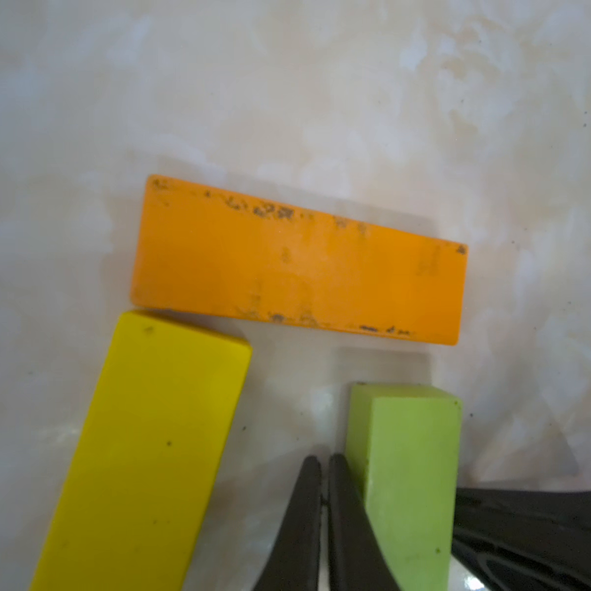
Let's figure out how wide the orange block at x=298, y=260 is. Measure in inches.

Best guess: 1.1 in.

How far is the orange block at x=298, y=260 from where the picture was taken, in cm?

8.3 cm.

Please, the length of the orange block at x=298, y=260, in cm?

Roughly 8.5 cm.

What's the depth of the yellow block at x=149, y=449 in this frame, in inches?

2.9 in from the camera.

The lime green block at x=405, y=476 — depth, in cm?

8.5 cm.

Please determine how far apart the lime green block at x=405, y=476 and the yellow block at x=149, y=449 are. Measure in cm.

I get 6.2 cm.

